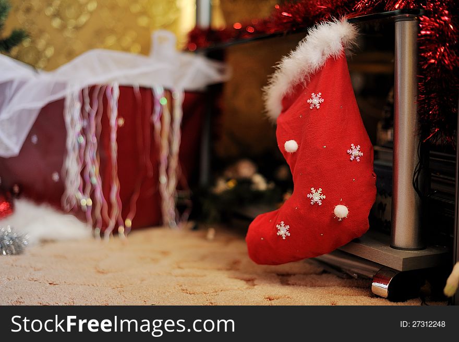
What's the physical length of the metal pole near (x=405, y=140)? ~37.8 cm
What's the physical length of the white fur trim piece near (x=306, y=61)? ~19.5 cm
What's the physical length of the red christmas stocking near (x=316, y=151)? ~38.9 cm
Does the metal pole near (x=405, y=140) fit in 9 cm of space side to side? Yes
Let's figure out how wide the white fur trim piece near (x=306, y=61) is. ~5.1 cm
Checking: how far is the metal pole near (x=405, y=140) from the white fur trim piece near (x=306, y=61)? ~21.1 cm
